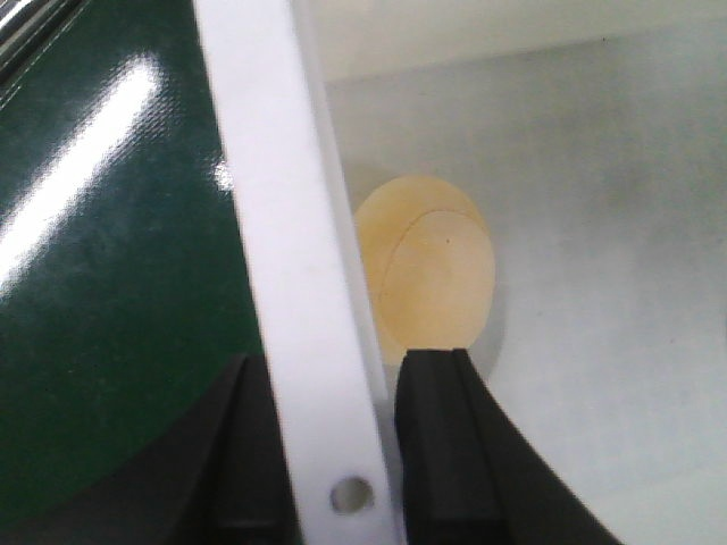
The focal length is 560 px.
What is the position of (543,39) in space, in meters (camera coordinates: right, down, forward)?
(0.103, -0.115, 0.309)

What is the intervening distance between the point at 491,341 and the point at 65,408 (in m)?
0.239

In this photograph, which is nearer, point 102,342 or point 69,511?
point 69,511

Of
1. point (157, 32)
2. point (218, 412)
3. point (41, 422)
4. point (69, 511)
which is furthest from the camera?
point (157, 32)

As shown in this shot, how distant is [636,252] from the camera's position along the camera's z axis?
32.6cm

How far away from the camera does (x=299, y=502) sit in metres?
0.073

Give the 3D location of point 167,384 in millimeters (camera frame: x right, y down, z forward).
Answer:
(-108, 79, 324)

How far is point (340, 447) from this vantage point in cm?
7.6

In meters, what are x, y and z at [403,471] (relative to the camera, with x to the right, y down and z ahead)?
(0.007, 0.033, 0.082)

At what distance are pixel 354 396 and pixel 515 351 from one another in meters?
0.250

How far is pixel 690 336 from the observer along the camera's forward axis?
1.066 ft

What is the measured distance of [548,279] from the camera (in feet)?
1.037

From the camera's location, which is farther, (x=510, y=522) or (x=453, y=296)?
(x=453, y=296)

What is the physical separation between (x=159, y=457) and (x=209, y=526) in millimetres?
11

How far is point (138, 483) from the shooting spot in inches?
2.70

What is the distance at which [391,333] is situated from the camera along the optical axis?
0.213 metres

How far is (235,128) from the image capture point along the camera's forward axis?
0.085 m

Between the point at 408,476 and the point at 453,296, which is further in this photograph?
the point at 453,296

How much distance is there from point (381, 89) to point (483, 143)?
2.63 inches

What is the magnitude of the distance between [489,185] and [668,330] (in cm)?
13.3

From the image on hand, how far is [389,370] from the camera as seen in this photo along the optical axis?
0.221 metres

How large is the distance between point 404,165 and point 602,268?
13.0cm

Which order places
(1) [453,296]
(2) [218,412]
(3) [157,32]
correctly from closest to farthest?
(2) [218,412] < (1) [453,296] < (3) [157,32]
